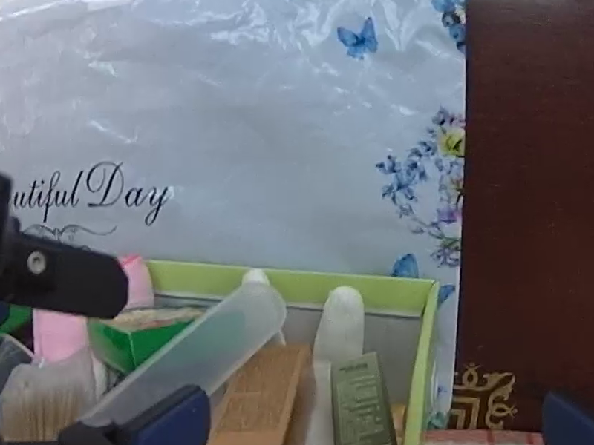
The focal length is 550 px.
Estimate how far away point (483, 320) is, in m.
0.287
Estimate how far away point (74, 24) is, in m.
0.257
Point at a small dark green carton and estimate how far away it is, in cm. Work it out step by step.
Pixel: (366, 441)
Edge pixels: (334, 428), (391, 418)
Span in pixels = sqrt((391 - 334)^2 + (428 - 418)^2) = 58 px
Physical span: about 2.3 cm
Depth = focal length * physical span / span in pixels = 550 * 2.3 / 58 = 21.8 cm
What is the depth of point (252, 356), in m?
0.244
